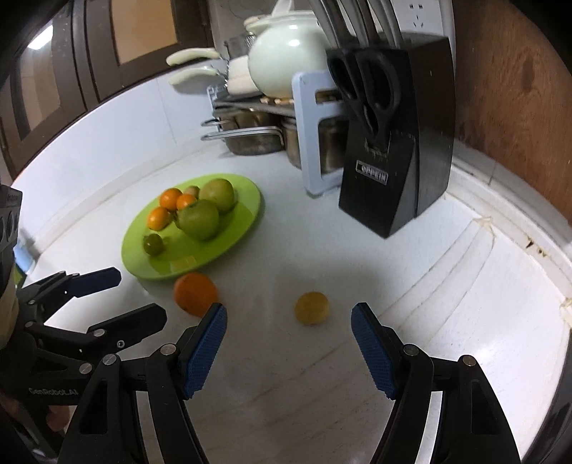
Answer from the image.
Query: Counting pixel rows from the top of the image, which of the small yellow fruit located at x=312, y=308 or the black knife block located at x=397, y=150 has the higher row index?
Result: the small yellow fruit
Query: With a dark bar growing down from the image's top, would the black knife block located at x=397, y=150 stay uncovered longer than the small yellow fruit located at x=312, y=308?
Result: no
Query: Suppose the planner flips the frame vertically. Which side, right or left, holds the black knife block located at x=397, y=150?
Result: right
